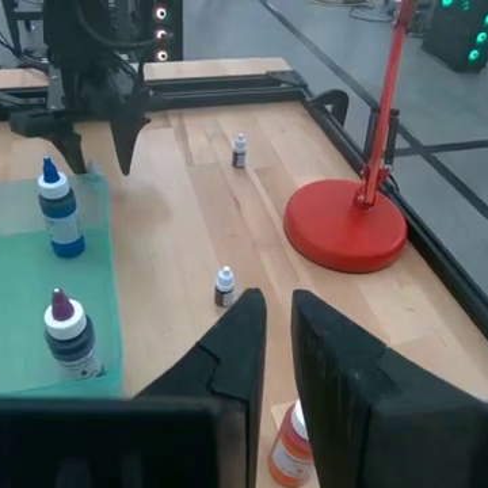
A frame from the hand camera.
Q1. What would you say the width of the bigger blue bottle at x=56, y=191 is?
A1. approx. 3.2 cm

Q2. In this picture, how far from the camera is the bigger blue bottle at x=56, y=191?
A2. approx. 42.5 cm

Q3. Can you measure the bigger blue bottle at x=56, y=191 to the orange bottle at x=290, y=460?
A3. approx. 31.5 cm

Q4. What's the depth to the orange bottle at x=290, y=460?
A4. approx. 31.0 cm

